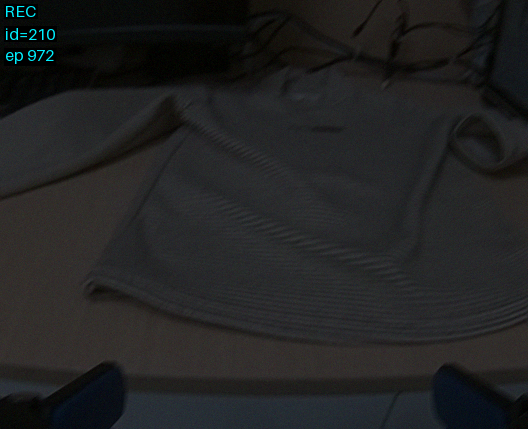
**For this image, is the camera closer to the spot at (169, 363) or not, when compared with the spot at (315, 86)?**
Yes

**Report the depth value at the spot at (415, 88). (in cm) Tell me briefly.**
65.6 centimeters.

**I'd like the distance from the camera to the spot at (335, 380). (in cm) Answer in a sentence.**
The depth is 24.4 centimeters.

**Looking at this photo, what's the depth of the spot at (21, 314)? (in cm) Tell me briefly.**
Approximately 26.4 centimeters.

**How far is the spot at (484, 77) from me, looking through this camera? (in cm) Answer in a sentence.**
I'd estimate 63.1 centimeters.

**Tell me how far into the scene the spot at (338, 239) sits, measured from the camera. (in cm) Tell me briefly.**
31.5 centimeters or so.

